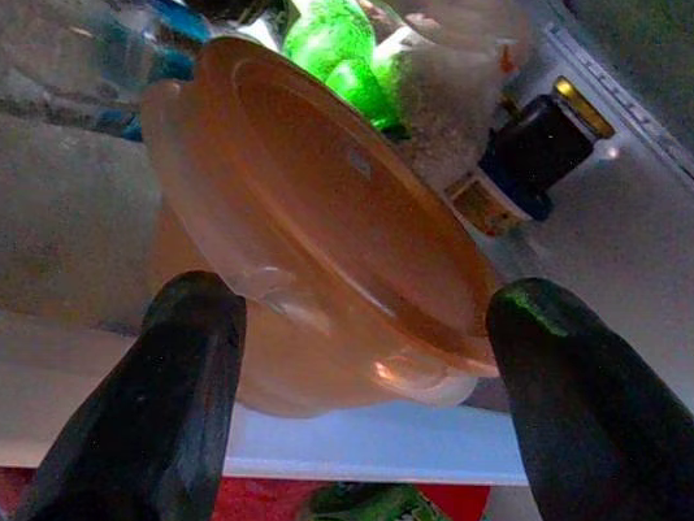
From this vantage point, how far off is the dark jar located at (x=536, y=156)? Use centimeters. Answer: About 45.7 cm
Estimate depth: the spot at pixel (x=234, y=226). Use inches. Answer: About 4.0 in
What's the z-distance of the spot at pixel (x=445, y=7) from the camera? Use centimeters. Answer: About 36.0 cm
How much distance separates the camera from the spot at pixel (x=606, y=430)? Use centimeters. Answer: About 6.6 cm
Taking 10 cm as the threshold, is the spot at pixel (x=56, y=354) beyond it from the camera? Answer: Yes
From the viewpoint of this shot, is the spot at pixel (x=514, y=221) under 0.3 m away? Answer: No
